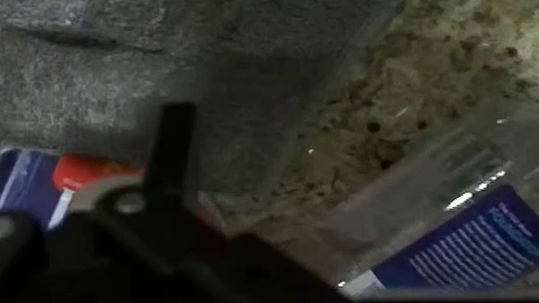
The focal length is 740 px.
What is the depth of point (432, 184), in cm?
33.3
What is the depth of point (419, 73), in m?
0.34
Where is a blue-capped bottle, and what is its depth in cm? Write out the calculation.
Pixel: (481, 208)
Endpoints: (443, 132), (533, 272)
Size in the image = sqrt((533 - 443)^2 + (272 - 132)^2) = 166 px
Actual size: about 7.1 cm
Distance = focal length * actual size / size in the image = 740 * 7.1 / 166 = 31.7 cm
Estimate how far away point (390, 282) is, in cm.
32.7
